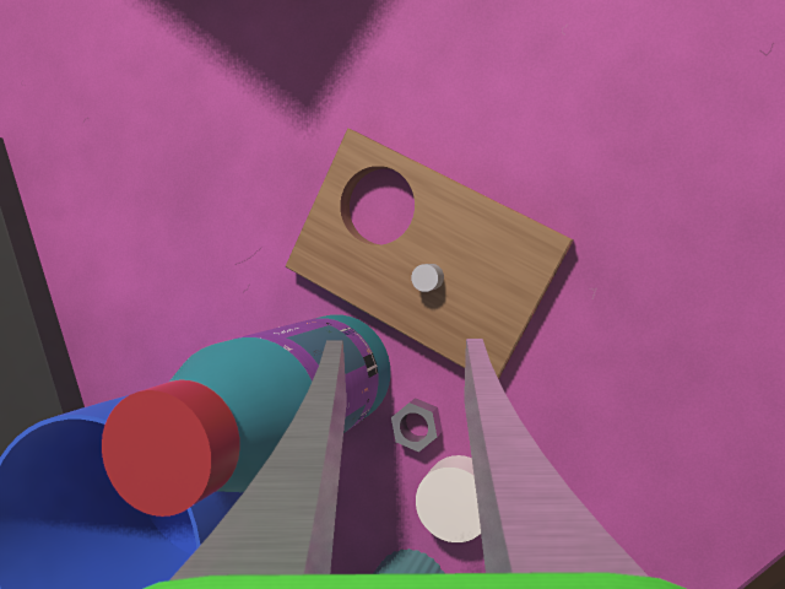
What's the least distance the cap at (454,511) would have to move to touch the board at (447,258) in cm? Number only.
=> 3
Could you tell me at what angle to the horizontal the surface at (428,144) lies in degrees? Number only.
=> 0
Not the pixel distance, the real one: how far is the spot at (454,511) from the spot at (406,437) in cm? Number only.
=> 3
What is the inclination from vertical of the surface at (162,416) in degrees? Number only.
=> 90
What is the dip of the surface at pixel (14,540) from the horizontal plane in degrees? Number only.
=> 90
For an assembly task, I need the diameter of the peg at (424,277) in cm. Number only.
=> 1
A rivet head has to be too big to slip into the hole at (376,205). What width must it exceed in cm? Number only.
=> 3
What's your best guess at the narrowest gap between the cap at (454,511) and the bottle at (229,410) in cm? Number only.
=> 3
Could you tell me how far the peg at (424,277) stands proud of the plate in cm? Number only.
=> 1
